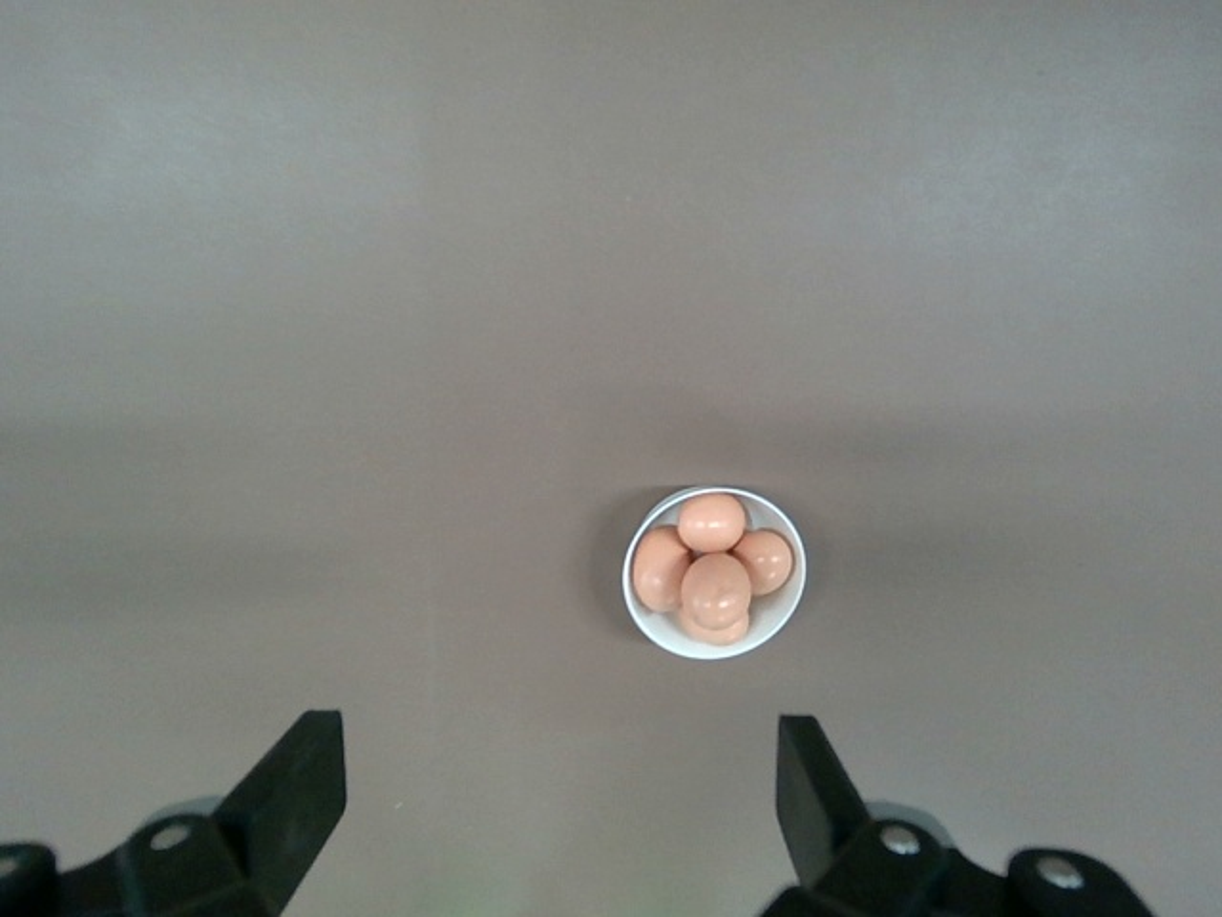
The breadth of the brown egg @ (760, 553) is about 3.0 centimetres.
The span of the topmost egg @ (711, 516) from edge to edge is 4.3 centimetres.
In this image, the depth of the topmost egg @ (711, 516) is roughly 46.4 centimetres.
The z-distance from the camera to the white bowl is 49.1 centimetres.
